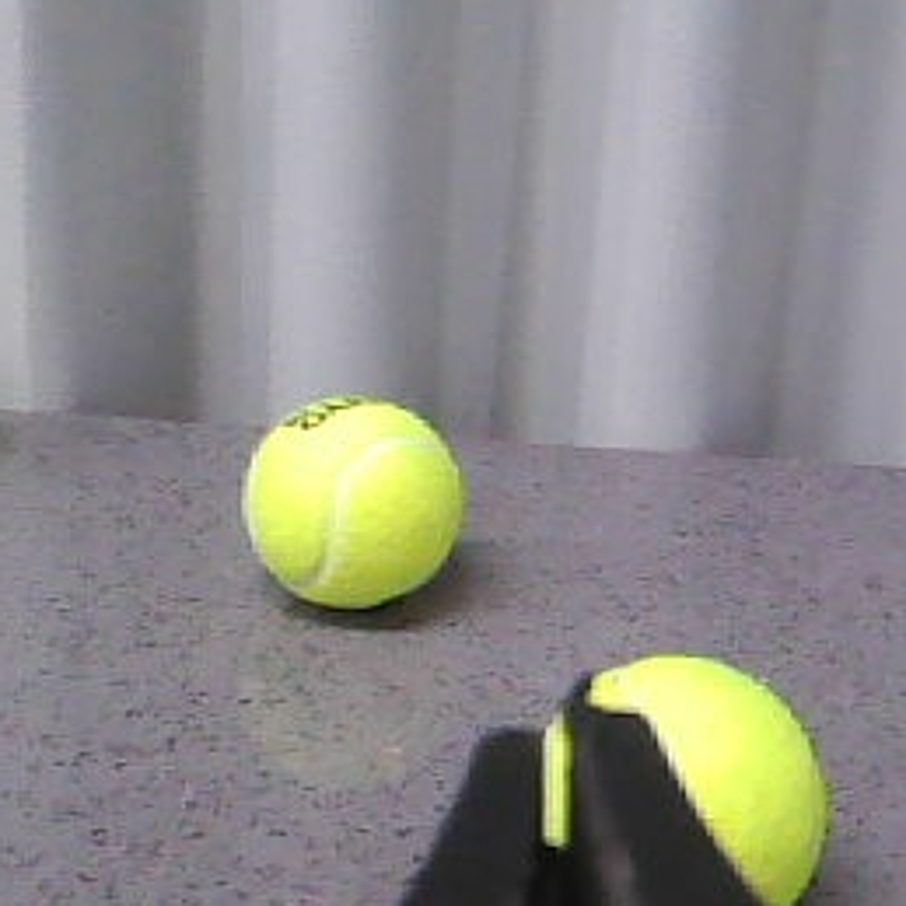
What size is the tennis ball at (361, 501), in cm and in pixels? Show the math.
Physical size ~ 6.7 cm
Endpoints: (246, 501), (463, 501)
Size in the image = 463 - 246 = 217 px
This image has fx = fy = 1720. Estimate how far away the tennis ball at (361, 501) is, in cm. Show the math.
Distance = focal length * physical size / size in the image = 1720 * 6.7 / 217 = 53.1 cm
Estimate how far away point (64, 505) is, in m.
0.604
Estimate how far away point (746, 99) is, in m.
0.659
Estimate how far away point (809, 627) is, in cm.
55.6
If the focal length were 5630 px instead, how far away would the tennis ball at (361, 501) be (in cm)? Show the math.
Distance = focal length * physical size / size in the image = 5630 * 6.7 / 217 = 173.8 cm
